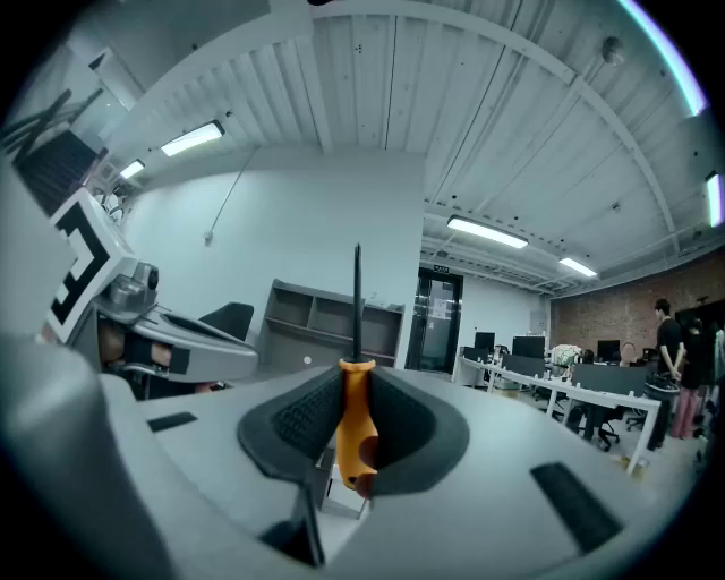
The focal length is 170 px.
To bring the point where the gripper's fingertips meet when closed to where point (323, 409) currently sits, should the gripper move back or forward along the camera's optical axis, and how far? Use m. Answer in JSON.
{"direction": "back", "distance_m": 0.026}

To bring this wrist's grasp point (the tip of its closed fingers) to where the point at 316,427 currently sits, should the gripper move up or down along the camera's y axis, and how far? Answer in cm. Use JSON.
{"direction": "down", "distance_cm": 2.2}

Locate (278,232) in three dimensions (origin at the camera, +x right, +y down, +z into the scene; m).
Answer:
(-0.682, -0.429, 1.288)

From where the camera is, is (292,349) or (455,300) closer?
(292,349)

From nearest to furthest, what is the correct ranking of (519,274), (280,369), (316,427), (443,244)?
1. (316,427)
2. (280,369)
3. (443,244)
4. (519,274)

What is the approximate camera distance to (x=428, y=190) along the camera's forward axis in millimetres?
1947

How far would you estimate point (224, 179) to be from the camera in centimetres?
147.6

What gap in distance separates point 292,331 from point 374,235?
91.6cm

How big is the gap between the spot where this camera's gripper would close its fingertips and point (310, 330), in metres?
0.964

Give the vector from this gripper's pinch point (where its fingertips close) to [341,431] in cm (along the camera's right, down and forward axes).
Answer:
(-0.7, 5.0, -0.9)

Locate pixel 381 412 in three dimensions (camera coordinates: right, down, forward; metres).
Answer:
(0.012, 0.078, 0.089)

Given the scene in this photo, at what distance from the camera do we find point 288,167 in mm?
1458

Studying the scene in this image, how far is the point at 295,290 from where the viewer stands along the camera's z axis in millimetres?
1072

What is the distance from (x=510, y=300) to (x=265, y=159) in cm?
565.1

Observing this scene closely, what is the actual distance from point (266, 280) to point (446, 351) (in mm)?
3914

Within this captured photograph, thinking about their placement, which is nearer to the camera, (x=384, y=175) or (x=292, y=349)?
(x=292, y=349)

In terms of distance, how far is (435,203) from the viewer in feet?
6.983

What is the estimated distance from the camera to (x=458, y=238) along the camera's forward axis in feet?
8.828

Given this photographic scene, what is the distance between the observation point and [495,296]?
3.637 meters

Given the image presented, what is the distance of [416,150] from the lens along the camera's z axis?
4.718 feet

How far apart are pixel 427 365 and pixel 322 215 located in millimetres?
3735

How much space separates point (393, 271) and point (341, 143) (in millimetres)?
1526

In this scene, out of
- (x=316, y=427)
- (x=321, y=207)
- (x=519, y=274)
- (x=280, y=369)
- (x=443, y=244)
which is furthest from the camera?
(x=519, y=274)

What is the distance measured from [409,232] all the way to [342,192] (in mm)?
672

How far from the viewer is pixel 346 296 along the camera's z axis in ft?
3.698

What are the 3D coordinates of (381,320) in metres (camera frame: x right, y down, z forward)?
(0.134, 0.236, 1.130)

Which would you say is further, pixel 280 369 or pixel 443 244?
pixel 443 244
